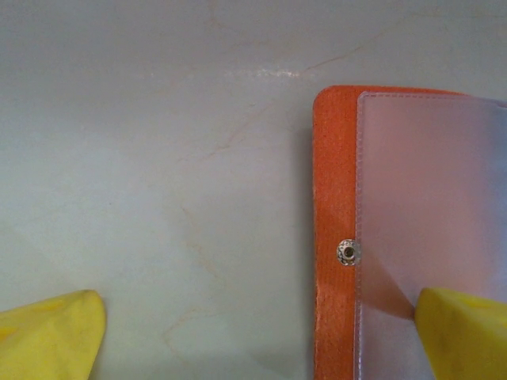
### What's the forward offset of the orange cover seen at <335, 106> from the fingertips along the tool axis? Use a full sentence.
For the fingertips to be even with the orange cover seen at <335, 106>, the arm must advance 22 mm.

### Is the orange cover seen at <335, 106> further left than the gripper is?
No.

